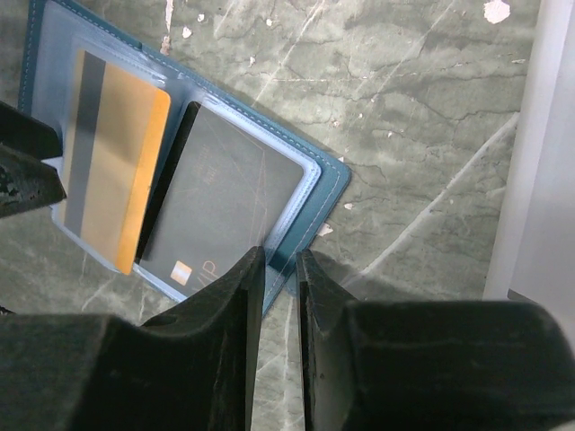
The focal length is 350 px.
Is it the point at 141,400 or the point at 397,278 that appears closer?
the point at 141,400

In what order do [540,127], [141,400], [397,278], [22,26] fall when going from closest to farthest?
[141,400] < [540,127] < [397,278] < [22,26]

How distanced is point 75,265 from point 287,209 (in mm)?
140

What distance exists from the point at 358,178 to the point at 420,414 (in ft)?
0.373

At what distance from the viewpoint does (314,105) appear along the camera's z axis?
0.440 ft

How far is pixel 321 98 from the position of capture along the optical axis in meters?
0.133

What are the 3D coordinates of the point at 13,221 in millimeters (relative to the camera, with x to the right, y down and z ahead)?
(-167, 5, 207)

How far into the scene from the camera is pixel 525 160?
0.387ft

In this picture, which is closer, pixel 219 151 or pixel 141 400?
pixel 141 400

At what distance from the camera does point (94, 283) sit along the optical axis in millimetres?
201

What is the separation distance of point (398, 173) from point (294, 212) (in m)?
0.043

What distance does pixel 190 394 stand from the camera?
0.177ft

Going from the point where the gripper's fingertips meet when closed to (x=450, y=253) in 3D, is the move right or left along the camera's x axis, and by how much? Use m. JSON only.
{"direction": "right", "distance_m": 0.063}

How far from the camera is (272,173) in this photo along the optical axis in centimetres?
14.2

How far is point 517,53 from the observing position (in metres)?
0.110

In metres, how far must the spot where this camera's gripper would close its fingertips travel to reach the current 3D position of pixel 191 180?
0.052

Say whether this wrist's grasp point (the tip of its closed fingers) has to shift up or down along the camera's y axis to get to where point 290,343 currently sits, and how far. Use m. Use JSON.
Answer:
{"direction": "down", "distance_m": 0.046}

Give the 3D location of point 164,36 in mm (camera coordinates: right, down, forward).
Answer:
(-53, -73, 145)

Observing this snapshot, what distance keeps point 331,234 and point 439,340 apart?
115mm

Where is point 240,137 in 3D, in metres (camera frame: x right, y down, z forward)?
(-0.022, -0.030, 0.142)

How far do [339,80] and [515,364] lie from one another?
0.382ft

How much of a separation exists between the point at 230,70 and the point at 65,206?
0.107 metres

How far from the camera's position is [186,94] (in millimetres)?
145

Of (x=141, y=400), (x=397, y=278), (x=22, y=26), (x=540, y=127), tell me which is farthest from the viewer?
(x=22, y=26)

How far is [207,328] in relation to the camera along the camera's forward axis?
6.6cm

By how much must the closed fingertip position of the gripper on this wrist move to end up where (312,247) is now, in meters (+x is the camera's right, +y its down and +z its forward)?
(0.011, -0.002, 0.002)

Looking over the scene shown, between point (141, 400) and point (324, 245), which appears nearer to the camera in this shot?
point (141, 400)
